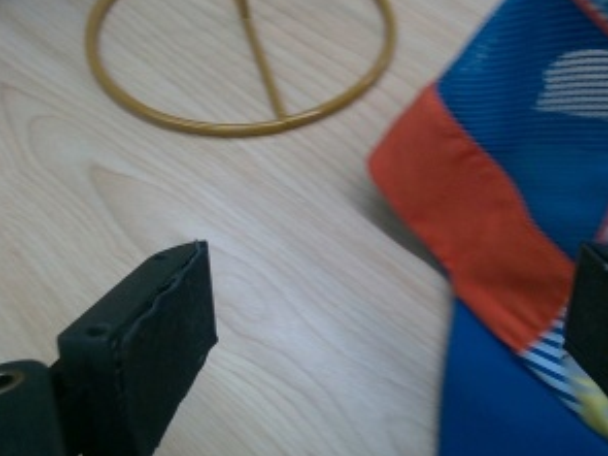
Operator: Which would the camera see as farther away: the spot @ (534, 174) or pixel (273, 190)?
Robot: Pixel (273, 190) is the more distant one.
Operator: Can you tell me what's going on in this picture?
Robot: A robot gripper's dark jaws hover over a pale wood-grain surface with a gold-coloured hoop at the top and a colourful piece of fabric on the right.
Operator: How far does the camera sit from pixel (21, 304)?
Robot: It's 16.6 cm away.
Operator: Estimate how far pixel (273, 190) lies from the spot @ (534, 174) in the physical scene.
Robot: Somewhere around 10.0 cm.
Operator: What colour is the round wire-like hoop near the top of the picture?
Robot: Golden brown
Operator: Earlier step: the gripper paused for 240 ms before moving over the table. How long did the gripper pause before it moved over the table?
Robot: The gripper paused for 240 ms.
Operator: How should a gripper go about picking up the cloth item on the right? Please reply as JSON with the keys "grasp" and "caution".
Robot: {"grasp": "pinch a raised edge or fold of the fabric between the jaws", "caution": "lift slowly, since the soft material can sag or slip"}
